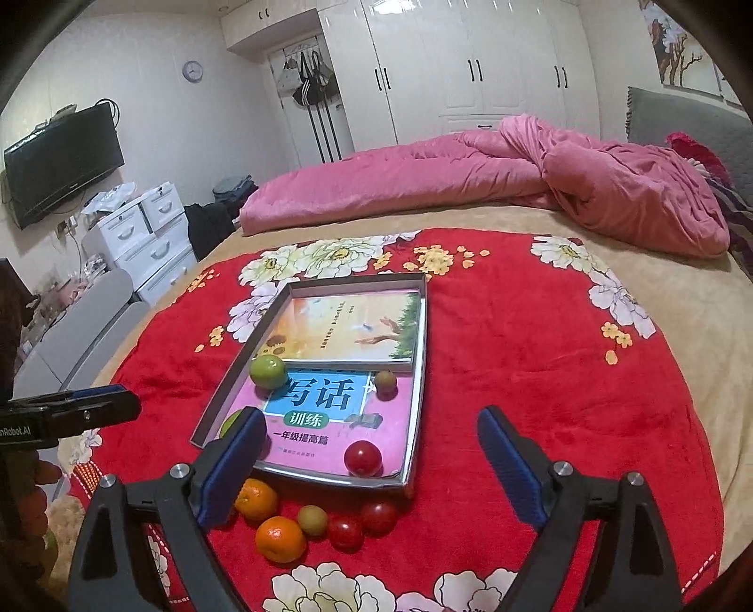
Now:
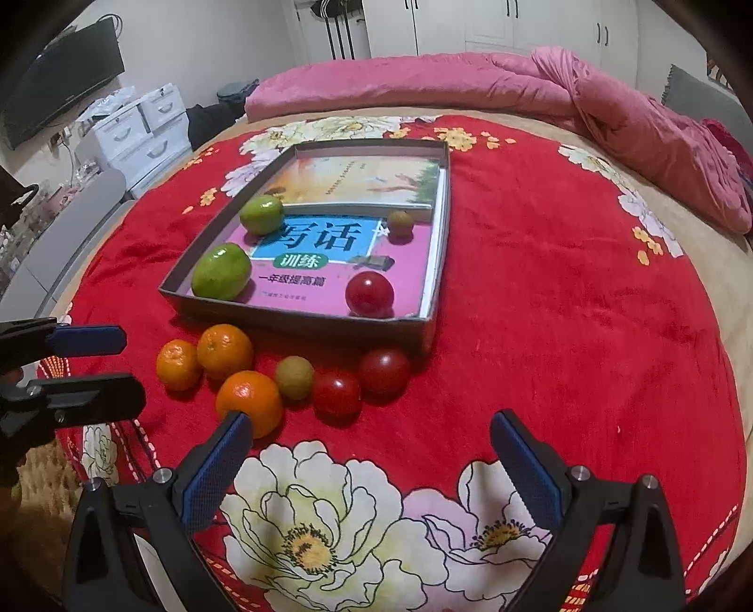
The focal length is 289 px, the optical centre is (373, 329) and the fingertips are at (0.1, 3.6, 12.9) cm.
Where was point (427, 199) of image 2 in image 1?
[408, 351]
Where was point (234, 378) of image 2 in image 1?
[267, 523]
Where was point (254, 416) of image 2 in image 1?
[285, 550]
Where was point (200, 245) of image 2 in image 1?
[219, 399]
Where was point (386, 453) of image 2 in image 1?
[383, 570]
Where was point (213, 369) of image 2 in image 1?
[248, 514]
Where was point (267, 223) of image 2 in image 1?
[274, 382]
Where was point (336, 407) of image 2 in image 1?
[345, 542]
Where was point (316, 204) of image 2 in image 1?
[313, 361]
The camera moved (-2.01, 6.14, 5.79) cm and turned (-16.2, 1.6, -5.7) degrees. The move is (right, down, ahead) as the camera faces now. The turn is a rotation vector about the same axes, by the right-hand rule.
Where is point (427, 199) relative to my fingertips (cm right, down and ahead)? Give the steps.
In image 1: (408, 351)
Lens distortion: too large to triangulate
Depth by eye ≈ 25.4 cm
Right of the camera ≈ 5.2 cm
Down from the camera ≈ -12.5 cm
Offset = (right, down, depth) - fingertips = (5.2, -12.5, 25.4) - (0.1, 3.6, 12.9) = (5.1, -16.1, 12.5) cm
Would closing now pinch that exact spot? no
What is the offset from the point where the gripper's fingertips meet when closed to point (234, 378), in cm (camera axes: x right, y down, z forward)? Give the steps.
In image 1: (267, 523)
Lens distortion: too large to triangulate
Depth by eye ≈ 15.8 cm
Right of the camera ≈ -8.4 cm
Down from the camera ≈ 2.9 cm
Offset = (right, down, depth) - fingertips = (-8.4, 2.9, 15.8) - (0.1, 3.6, 12.9) = (-8.5, -0.7, 2.9) cm
Would closing now pinch that exact spot? no
